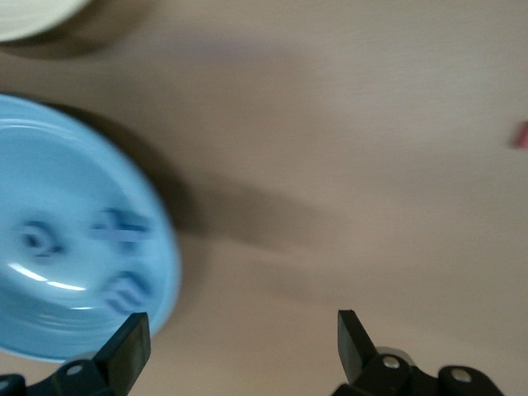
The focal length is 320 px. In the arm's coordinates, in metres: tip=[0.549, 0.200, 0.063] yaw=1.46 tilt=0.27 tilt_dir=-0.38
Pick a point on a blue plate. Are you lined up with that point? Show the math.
Blue plate: pixel (49, 165)
Where the gripper would land: (256, 247)
Offset right in the image ≈ -0.134 m
Offset up in the image ≈ 0.063 m
Image right, in the arm's axes = (cos(yaw), sin(yaw)) = (cos(1.46), sin(1.46)) = (0.111, 0.994)
Image up, in the arm's axes = (-sin(yaw), cos(yaw)) = (-0.994, 0.111)
Move = offset right · image right + offset up · image up = -0.134 · (0.111, 0.994) + 0.063 · (-0.994, 0.111) = (-0.077, -0.126) m
Goal = tip + move = (0.549, 0.200) + (-0.077, -0.126) = (0.472, 0.074) m
Distance to move = √((-0.077)² + (-0.126)²) = 0.148 m
Lined up (within 0.02 m)? 0.148 ≥ 0.02, so no
